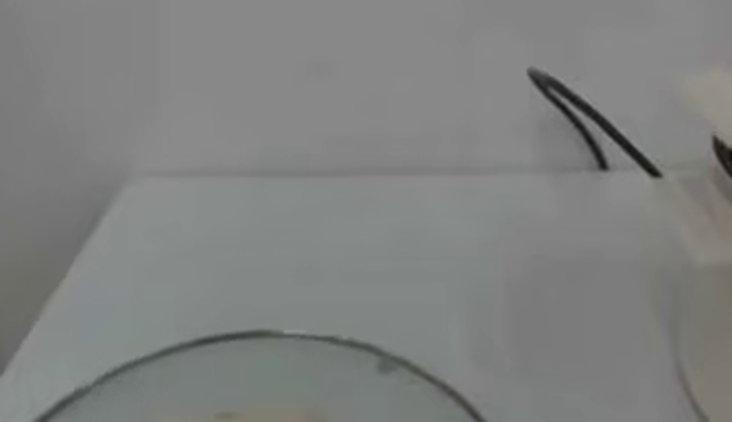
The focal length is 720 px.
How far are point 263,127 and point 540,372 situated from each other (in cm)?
34.3

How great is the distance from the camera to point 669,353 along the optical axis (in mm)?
459

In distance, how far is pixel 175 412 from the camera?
1.319 feet

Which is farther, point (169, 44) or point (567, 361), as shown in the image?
point (169, 44)

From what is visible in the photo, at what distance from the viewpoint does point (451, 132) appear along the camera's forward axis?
665 mm

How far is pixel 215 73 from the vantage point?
635mm

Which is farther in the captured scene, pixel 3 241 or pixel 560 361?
pixel 3 241

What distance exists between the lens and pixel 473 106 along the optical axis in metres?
0.65

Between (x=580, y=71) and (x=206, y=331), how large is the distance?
392 mm

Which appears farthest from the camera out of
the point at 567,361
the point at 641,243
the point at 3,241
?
the point at 3,241

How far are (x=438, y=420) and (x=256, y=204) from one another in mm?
295

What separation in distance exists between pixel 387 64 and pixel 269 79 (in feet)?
0.34

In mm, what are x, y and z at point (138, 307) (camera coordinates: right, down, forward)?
(-160, 68, 502)

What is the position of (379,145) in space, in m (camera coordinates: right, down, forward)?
(0.012, -0.059, 0.670)

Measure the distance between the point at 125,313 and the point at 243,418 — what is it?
207mm

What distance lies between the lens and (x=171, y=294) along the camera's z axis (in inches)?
20.29

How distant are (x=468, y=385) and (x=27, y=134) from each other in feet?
1.53

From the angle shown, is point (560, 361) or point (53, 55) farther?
point (53, 55)

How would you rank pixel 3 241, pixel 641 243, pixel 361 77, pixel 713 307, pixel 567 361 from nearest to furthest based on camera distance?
pixel 713 307 → pixel 567 361 → pixel 641 243 → pixel 361 77 → pixel 3 241

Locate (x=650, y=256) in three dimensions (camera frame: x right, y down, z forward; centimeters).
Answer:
(22.1, 3.6, 56.1)

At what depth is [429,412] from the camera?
40.6cm

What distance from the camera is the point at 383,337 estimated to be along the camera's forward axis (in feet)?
1.55

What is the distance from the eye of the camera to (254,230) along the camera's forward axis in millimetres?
593
